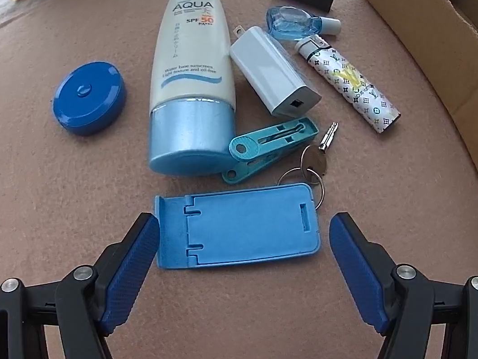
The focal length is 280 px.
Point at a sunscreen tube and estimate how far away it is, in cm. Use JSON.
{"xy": [191, 81], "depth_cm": 13.1}
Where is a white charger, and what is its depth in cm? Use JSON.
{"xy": [259, 55], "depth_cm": 13.6}
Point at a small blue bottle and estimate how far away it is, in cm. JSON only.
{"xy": [286, 22], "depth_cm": 17.3}
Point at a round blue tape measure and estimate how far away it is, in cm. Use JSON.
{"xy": [88, 100], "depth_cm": 14.2}
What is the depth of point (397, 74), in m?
0.179
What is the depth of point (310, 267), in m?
0.122
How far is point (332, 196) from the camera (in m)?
0.138
